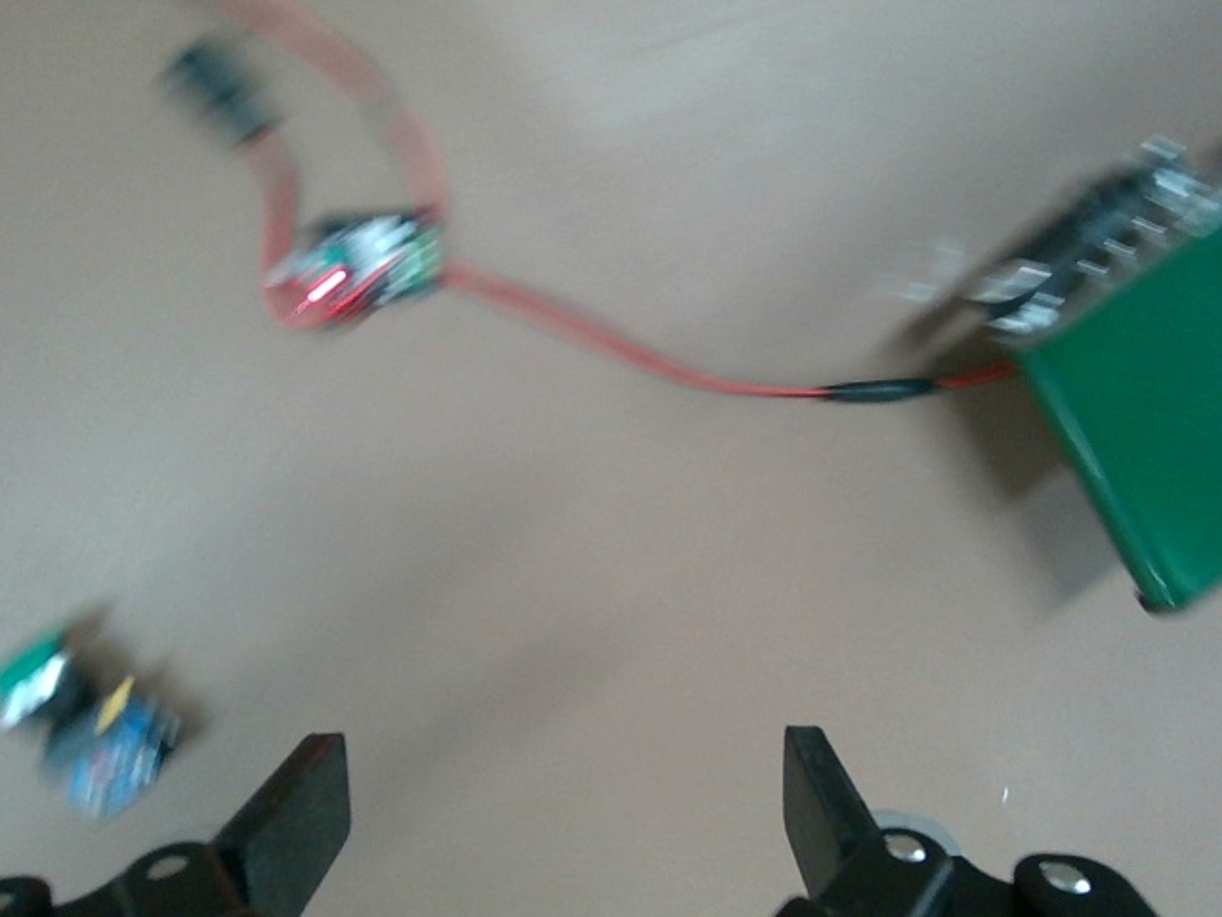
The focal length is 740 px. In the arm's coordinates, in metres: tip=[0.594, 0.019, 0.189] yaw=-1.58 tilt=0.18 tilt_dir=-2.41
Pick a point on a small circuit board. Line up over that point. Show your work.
Small circuit board: pixel (363, 270)
Going straight down, the gripper lands at: (545, 509)
Gap right in the image ~ -0.073 m
Gap up in the image ~ 0.112 m
Image right, in the arm's axes = (cos(yaw), sin(yaw)) = (cos(-1.58), sin(-1.58)) = (-0.009, -1.000)
Image up, in the arm's axes = (-sin(yaw), cos(yaw)) = (1.000, -0.009)
Move = gap right * image right + gap up * image up = -0.073 * (-0.009, -1.000) + 0.112 * (1.000, -0.009) = (0.113, 0.072) m
Goal = tip + move = (0.594, 0.019) + (0.113, 0.072) = (0.707, 0.091) m
Length of the move = sqrt(0.113**2 + 0.072**2) = 0.134 m
Lined up to begin with (within 0.02 m)? 0.134 >= 0.02, so no
